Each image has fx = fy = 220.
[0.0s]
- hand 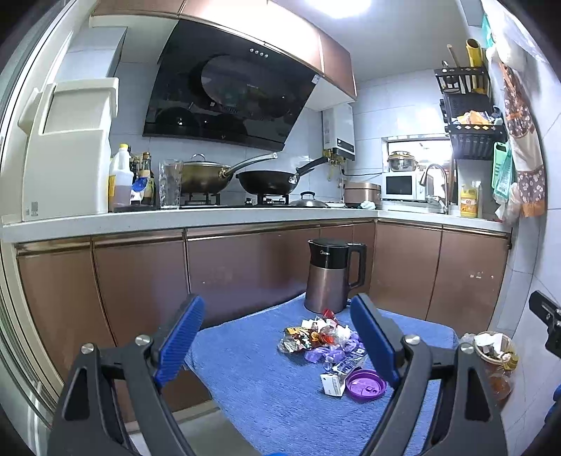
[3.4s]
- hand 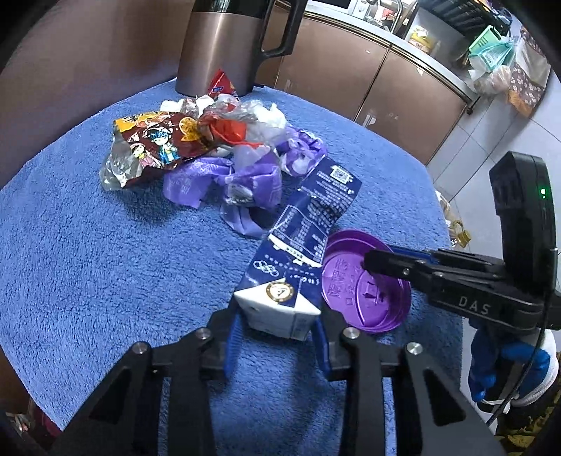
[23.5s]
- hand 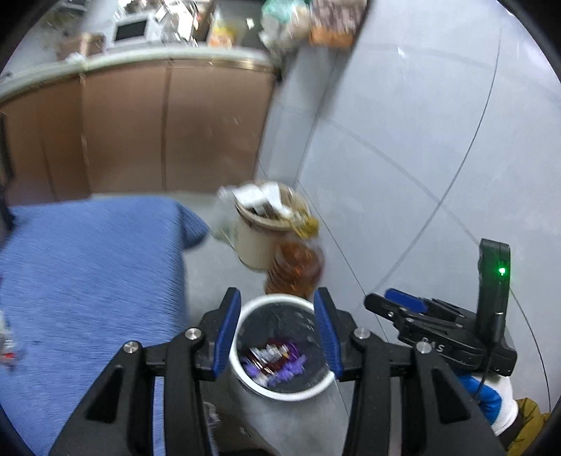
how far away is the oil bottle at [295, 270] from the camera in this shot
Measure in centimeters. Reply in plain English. I'd estimate 64.6 cm.
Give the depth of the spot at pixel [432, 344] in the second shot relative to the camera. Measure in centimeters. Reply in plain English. Roughly 14.4 cm.
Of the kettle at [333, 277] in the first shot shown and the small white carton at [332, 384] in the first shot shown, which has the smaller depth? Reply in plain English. The small white carton.
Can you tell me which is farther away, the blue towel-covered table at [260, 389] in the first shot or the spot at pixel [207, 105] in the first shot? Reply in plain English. The spot at pixel [207, 105] in the first shot is further away.
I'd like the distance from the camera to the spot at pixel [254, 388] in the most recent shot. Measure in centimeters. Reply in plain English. The depth is 31.6 cm.
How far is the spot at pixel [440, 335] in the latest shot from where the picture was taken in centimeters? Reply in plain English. The camera is 11.4 cm from the spot at pixel [440, 335] in the latest shot.
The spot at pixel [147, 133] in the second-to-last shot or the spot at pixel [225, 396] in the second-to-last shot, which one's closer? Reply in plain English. The spot at pixel [225, 396] in the second-to-last shot is the nearer one.
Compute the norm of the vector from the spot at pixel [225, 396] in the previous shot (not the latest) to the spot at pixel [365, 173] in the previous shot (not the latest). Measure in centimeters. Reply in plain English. Roughly 30.1 cm.
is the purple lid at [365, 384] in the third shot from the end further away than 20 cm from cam yes
